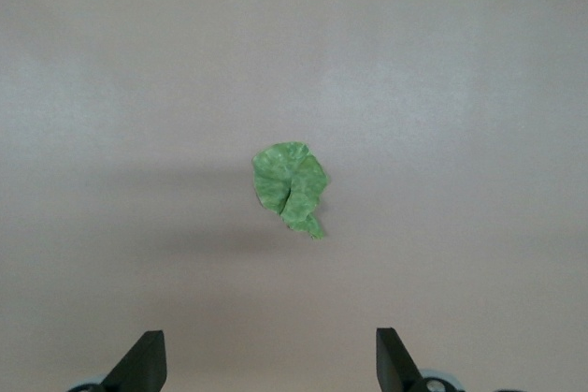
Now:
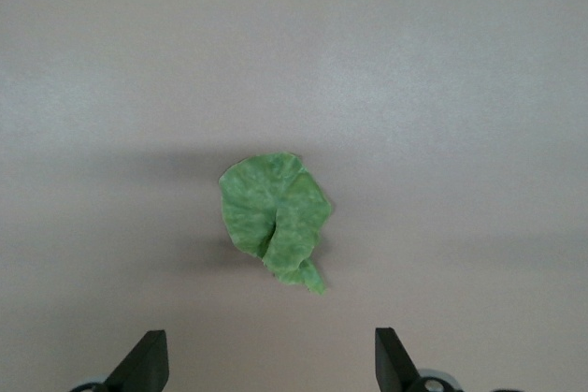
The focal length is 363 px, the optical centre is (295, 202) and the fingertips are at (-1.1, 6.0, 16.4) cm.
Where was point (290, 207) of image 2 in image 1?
[301, 178]
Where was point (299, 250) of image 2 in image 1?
[306, 206]
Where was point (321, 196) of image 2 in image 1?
[321, 171]
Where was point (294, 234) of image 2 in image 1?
[302, 195]
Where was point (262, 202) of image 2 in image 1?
[282, 174]
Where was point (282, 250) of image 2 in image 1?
[295, 207]
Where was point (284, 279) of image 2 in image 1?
[295, 228]
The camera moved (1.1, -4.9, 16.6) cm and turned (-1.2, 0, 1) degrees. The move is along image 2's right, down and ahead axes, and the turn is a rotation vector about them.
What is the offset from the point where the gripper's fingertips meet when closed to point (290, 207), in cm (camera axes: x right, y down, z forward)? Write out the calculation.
In image 1: (301, 178)
Lens distortion: small
Corrected for the turn = (301, 178) rotated by (1.2, 0, -1) degrees = (301, 170)
Disparity in y = 170 - 207 = -37 px
Pixels from centre = 170 - 202 = -32 px
Depth = (focal length * move down - pixels from centre * move ahead) / disparity = (363 * (-4.9) - (-32) * 16.6) / (-37) = (-1778.7 - (-531.2)) / (-37) = -1247.5 / (-37) = 33.7 cm
Right of the camera = (x - centre x) * depth / focal length = (290 - 295) * 33.7 / 363 = -0.5 cm
Down from the camera = (y - centre y) * depth / focal length = (207 - 202) * 33.7 / 363 = 0.5 cm
From the fingertips = (right, down, depth) - fingertips = (-0.5, 0.5, 33.7) - (-1.1, 6.0, 16.4) = (0.6, -5.5, 17.3) cm
Between the fingers? no
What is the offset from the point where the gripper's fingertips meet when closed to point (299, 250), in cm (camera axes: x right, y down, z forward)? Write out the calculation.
In image 1: (306, 206)
Lens distortion: small
Corrected for the turn = (306, 206) rotated by (1.2, 0, -1) degrees = (306, 198)
Disparity in y = 198 - 250 = -52 px
Pixels from centre = 198 - 202 = -4 px
Depth = (focal length * move down - pixels from centre * move ahead) / disparity = (363 * (-4.9) - (-4) * 16.6) / (-52) = (-1778.7 - (-66.4)) / (-52) = -1712.3 / (-52) = 32.9 cm
Right of the camera = (x - centre x) * depth / focal length = (299 - 295) * 32.9 / 363 = 0.4 cm
Down from the camera = (y - centre y) * depth / focal length = (250 - 202) * 32.9 / 363 = 4.4 cm
From the fingertips = (right, down, depth) - fingertips = (0.4, 4.4, 32.9) - (-1.1, 6.0, 16.4) = (1.5, -1.6, 16.5) cm
Between the fingers? no
